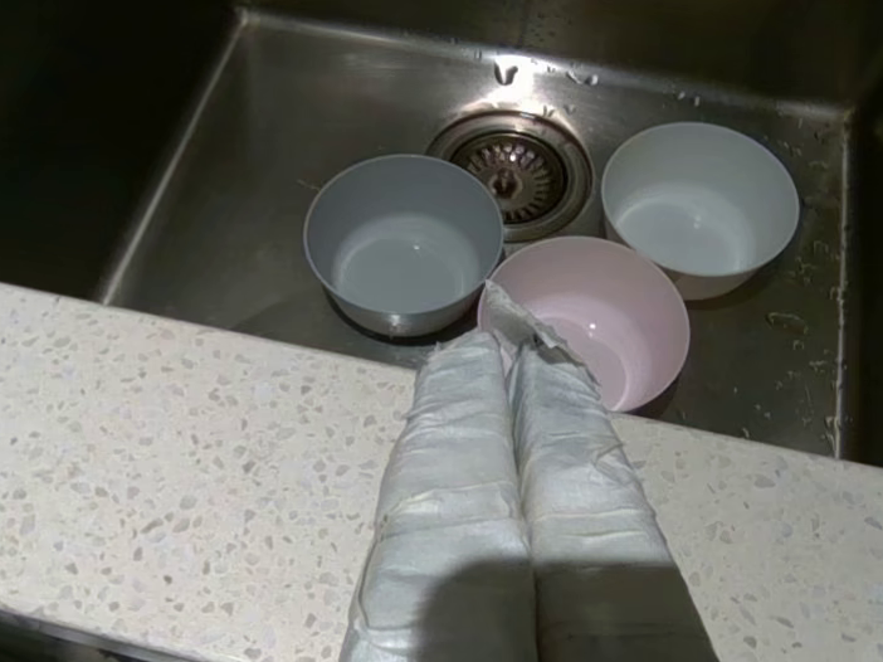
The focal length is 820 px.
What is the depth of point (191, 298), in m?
0.52
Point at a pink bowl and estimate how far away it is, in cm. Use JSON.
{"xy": [599, 320], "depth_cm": 48.7}
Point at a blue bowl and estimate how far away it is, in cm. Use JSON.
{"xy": [401, 244], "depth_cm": 52.9}
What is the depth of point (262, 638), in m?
0.21
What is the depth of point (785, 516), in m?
0.22
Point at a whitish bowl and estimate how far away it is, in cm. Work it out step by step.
Pixel: (701, 207)
Edges: (631, 137), (769, 262)
Apparent size = sqrt((769 - 631)^2 + (262 - 137)^2) = 186 px
Physical size ≈ 12.0 cm
Depth = focal length * physical size / apparent size = 820 * 12.0 / 186 = 52.9 cm
